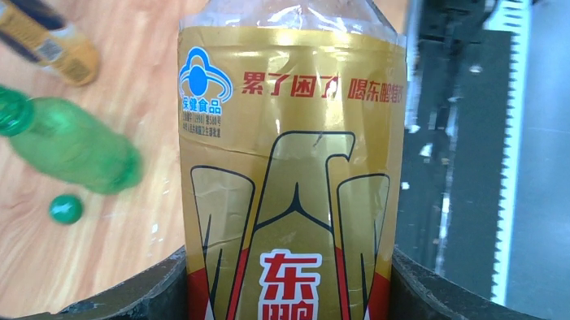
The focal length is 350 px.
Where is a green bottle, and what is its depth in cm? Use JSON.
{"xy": [65, 142], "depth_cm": 24.9}
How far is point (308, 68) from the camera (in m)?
0.074
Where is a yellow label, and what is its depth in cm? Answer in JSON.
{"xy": [293, 93], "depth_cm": 7.5}
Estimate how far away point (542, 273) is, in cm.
33.6
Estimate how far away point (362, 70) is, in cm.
7.8
